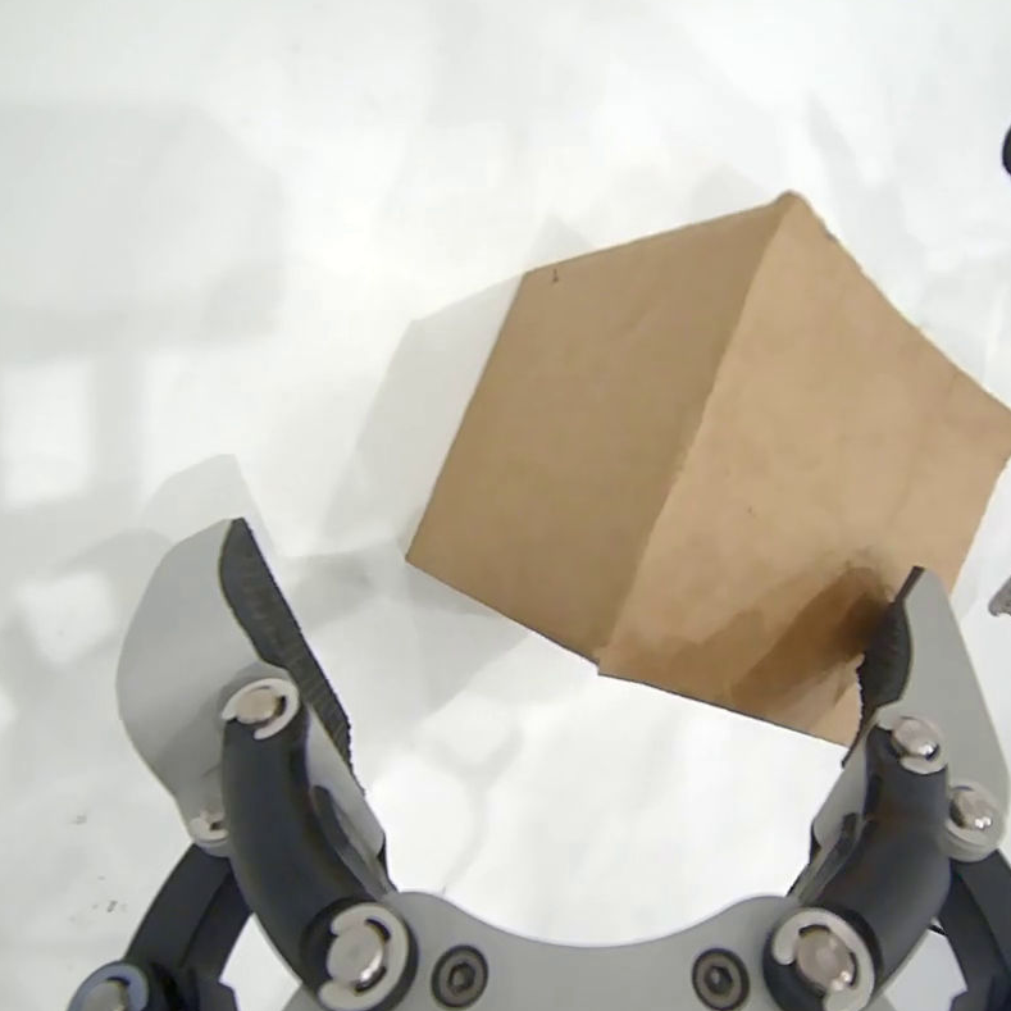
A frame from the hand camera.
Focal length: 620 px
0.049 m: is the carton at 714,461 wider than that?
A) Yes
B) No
A
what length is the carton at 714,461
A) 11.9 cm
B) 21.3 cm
A
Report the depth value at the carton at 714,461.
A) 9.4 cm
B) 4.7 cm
A
